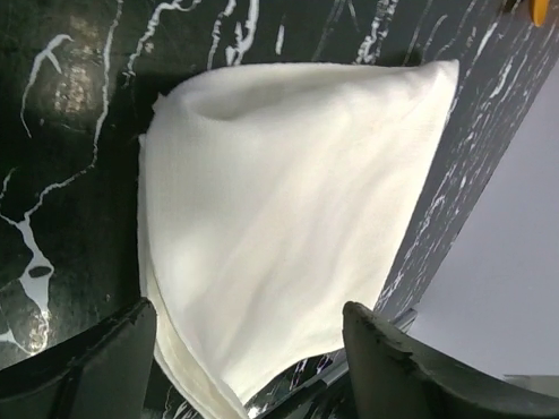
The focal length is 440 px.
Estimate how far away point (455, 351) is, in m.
0.830
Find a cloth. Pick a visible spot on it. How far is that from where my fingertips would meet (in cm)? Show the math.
Where the fingertips would meet: at (251, 309), depth ≈ 14.9 cm
Cloth: at (284, 171), depth ≈ 19.4 cm
Ahead = object depth - fingertip depth = 19.4 - 14.9 = 4.5 cm
Right of the fingertips ≈ 1.4 cm
Down from the fingertips ≈ -5.5 cm
Total distance = √(ahead² + right² + down²) = √(4.5² + 1.4² + (-5.5)²) = 7.2 cm
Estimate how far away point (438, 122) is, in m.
0.287
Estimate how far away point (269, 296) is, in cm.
27.0
